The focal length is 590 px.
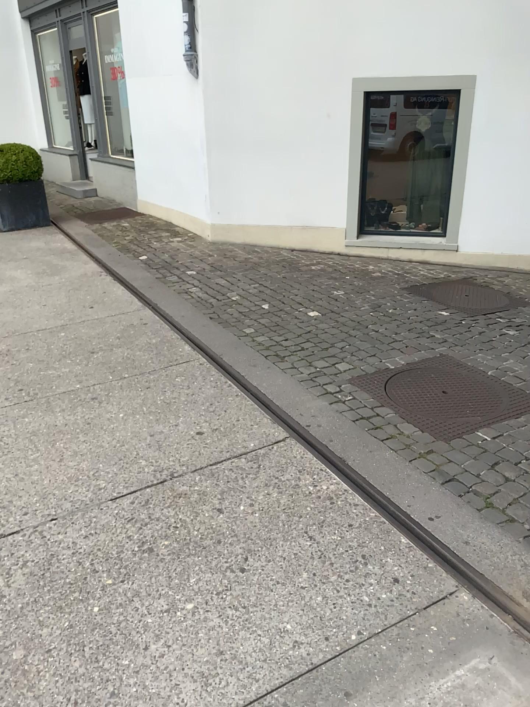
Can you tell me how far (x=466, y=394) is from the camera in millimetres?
3342

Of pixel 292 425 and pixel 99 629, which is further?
pixel 292 425

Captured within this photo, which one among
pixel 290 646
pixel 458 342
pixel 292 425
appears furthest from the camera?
pixel 458 342

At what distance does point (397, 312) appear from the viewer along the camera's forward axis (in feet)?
15.3

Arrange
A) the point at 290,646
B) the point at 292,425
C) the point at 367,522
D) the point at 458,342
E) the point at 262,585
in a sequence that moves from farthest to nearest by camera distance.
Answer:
the point at 458,342 → the point at 292,425 → the point at 367,522 → the point at 262,585 → the point at 290,646

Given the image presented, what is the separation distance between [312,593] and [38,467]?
1.46 metres

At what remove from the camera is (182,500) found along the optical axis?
2500 mm

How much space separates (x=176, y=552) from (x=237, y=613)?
1.24 ft

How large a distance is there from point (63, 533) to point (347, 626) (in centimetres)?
116

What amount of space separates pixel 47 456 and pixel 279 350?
164 cm

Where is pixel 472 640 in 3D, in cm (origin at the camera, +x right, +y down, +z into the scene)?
(64, 91, 181)

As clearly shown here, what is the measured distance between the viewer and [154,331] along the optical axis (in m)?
4.22

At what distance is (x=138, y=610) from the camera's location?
1966 mm

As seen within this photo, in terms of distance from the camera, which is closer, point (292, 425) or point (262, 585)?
point (262, 585)

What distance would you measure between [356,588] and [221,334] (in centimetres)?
240

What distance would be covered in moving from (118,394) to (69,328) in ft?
3.90

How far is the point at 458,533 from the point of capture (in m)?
2.25

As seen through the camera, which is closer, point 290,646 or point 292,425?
point 290,646

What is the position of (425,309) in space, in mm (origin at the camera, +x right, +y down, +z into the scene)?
(1294, -292, 4734)

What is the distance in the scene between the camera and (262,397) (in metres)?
3.31

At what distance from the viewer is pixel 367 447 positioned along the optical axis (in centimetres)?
283

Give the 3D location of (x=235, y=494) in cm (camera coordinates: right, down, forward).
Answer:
(-12, 63, 252)

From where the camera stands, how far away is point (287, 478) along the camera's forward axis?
2617 mm
